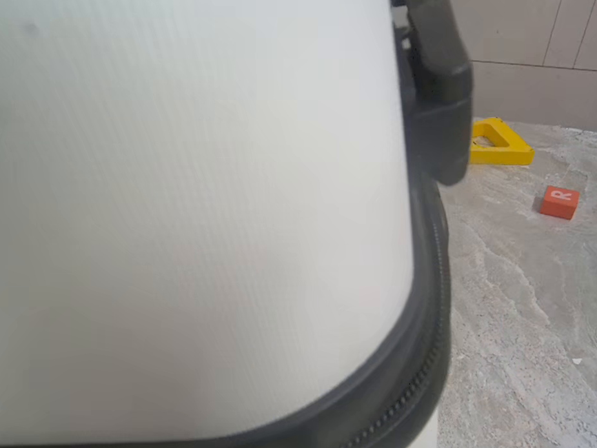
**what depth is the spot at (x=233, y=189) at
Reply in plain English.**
The spot at (x=233, y=189) sits 63 mm from the camera.

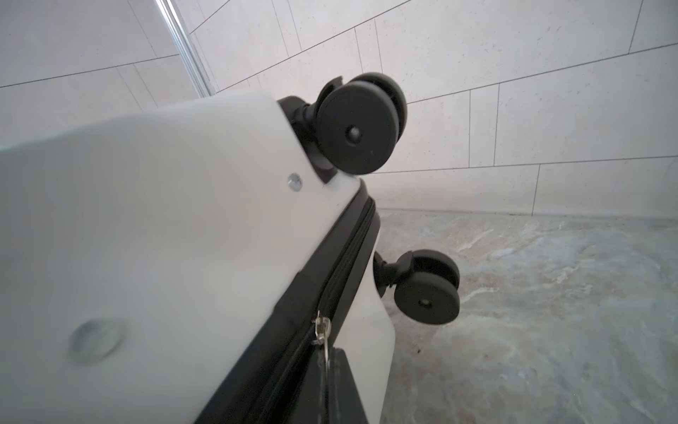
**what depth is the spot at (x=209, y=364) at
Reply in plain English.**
The spot at (x=209, y=364) sits 78 mm from the camera.

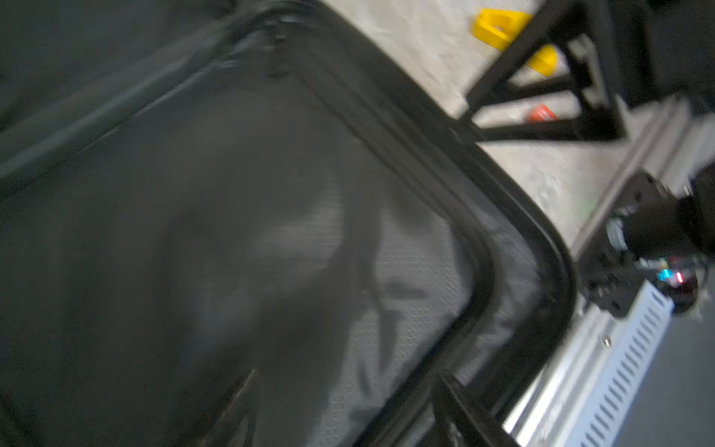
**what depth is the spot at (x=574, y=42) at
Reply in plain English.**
The spot at (x=574, y=42) sits 127 mm from the camera.

